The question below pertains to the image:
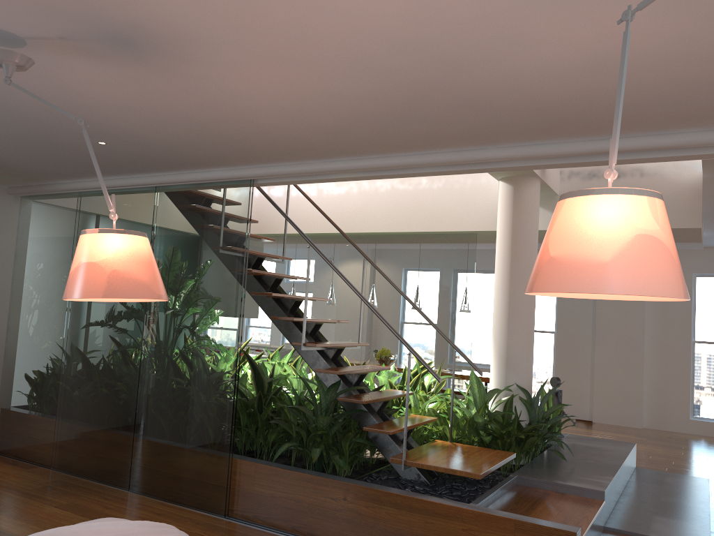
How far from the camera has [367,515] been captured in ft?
12.0

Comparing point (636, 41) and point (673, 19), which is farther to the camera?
point (636, 41)

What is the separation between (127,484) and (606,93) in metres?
4.10

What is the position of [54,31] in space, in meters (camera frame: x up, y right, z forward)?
(0.86, -1.10, 2.25)

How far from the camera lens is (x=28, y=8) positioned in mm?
2079

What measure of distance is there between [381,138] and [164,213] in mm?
2091

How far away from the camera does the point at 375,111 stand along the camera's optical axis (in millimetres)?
2892

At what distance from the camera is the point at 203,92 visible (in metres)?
2.78

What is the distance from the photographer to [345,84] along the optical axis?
8.45ft

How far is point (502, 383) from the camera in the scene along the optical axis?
15.7 ft

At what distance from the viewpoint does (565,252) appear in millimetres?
1356

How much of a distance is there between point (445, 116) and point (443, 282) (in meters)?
3.37

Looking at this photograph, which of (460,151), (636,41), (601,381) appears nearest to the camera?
(636,41)

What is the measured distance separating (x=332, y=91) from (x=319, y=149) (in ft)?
3.14

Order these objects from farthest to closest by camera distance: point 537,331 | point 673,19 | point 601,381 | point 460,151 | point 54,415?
point 537,331 > point 601,381 > point 54,415 > point 460,151 > point 673,19

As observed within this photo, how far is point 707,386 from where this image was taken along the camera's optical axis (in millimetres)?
8977

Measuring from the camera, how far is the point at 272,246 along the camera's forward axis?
7.23 metres

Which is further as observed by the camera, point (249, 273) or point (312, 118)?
point (249, 273)

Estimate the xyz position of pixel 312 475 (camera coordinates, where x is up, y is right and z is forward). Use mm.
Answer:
(-1303, -282, 3883)

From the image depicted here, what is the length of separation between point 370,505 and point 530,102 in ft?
7.99

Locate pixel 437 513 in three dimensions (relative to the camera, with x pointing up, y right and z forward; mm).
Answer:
(-1372, 451, 3461)

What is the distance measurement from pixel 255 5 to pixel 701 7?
134 cm

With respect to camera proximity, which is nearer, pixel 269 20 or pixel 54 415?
pixel 269 20
